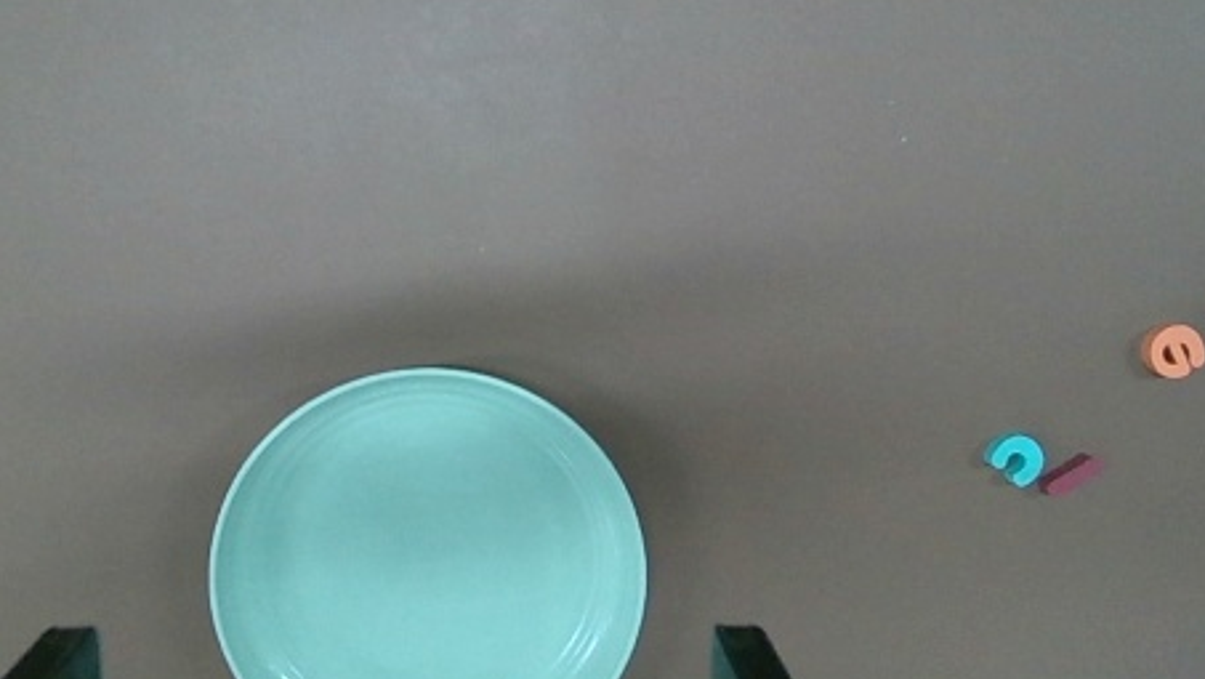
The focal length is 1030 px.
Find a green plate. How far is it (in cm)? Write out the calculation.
Position in the image: (426, 547)
Opposite edges: (211, 576), (645, 576)
Apparent span = 645 - 211 = 434 px
Real span ≈ 19.6 cm
Distance = focal length · real span / apparent span = 1030 · 19.6 / 434 = 46.5 cm
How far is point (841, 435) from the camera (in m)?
0.487
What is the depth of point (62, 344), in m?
0.478
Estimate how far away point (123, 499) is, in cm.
48.5
